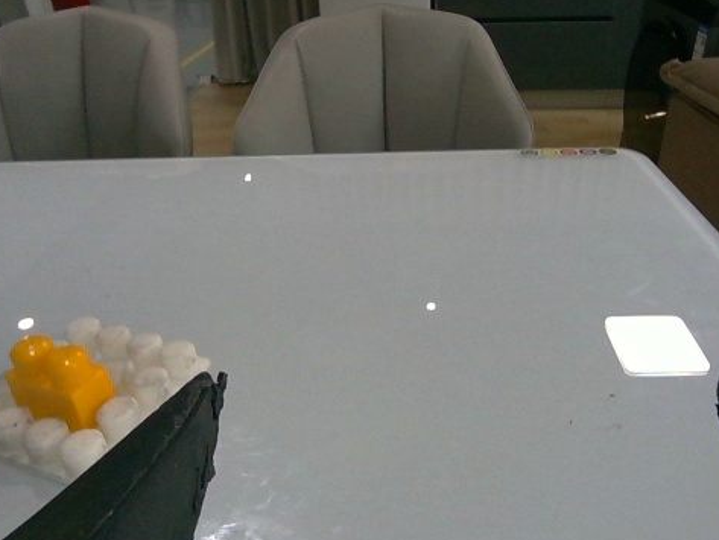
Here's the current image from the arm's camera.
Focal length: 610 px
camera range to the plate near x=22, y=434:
16.5 in.
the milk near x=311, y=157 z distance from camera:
Milk not found.
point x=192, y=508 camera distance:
3.6 in.
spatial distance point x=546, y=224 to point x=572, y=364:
9.4 in.
